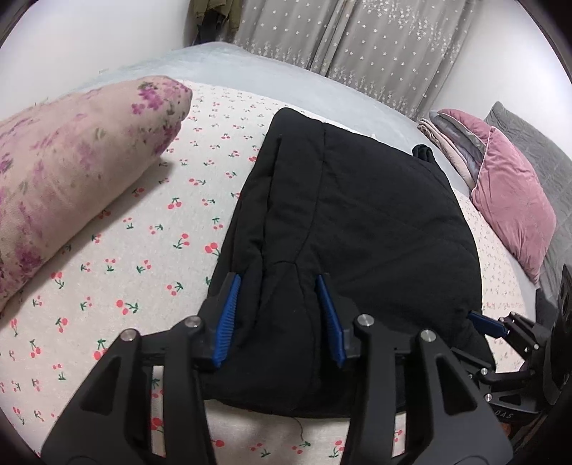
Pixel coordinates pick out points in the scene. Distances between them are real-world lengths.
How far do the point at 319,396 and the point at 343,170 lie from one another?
206 mm

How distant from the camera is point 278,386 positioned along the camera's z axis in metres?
0.09

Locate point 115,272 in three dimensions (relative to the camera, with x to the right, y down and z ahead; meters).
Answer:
(-0.119, 0.030, 0.127)

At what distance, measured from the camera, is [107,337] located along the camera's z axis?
9.9cm

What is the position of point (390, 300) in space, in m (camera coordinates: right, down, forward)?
(0.087, 0.053, 0.150)

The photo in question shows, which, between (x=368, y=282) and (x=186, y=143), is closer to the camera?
(x=368, y=282)

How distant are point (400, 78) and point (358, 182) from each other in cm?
276.3

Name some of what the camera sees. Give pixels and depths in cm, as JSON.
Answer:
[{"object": "cherry-print bed sheet", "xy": [143, 221], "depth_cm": 15.9}]

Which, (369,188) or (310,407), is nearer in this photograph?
(310,407)

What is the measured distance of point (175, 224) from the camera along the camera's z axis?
0.549ft

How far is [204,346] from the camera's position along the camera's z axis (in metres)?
0.07

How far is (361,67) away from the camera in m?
1.87

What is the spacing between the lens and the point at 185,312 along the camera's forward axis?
0.426 ft

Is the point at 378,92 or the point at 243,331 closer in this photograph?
the point at 243,331

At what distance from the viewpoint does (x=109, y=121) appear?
11.1cm

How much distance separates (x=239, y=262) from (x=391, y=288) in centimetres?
11.8

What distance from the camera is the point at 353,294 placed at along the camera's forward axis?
0.489 ft

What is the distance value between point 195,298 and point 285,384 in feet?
0.27
